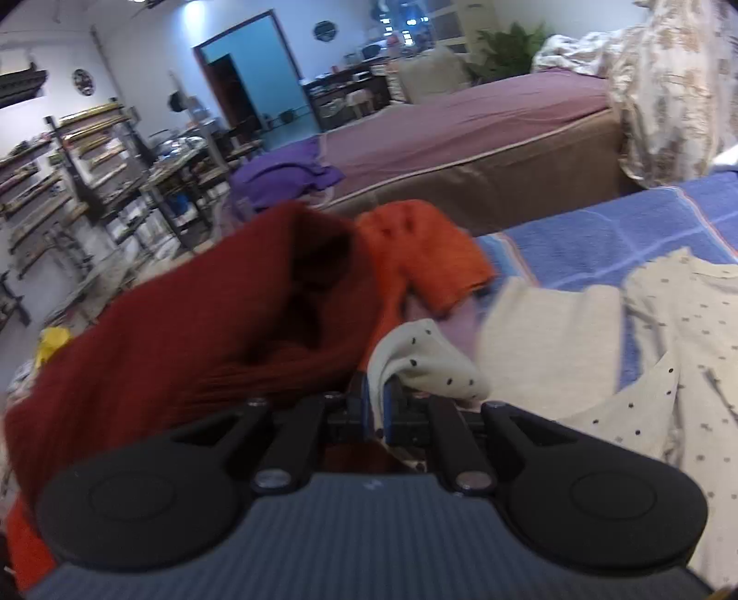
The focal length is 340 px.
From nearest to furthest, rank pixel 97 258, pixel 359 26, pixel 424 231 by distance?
pixel 424 231
pixel 97 258
pixel 359 26

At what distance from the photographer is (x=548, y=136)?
740 millimetres

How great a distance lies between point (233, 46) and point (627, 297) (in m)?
5.225

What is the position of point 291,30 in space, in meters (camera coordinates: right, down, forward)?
(-1.113, -3.637, 3.536)

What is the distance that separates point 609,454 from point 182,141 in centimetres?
361.0

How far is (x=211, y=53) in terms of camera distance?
11.446 ft

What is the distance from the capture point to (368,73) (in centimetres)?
385.0

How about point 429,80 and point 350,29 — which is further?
point 350,29

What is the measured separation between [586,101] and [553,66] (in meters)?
0.674

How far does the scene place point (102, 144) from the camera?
2785 millimetres

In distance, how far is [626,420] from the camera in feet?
0.639

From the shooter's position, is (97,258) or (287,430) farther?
(97,258)

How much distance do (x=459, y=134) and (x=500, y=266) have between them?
0.564 meters

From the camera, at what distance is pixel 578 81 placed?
0.932 metres

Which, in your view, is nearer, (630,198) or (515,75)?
(630,198)

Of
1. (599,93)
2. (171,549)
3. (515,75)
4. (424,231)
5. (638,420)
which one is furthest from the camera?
(515,75)

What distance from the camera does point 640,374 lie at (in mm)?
214

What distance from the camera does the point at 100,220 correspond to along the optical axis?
2.576 meters

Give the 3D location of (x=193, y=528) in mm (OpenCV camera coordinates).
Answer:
(-30, 39, 42)

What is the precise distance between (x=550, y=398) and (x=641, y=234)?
0.898 feet

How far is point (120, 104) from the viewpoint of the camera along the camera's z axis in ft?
10.567

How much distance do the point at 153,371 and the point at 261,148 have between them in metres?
4.021

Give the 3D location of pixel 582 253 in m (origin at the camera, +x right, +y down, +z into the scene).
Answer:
(0.246, -0.052, 0.348)
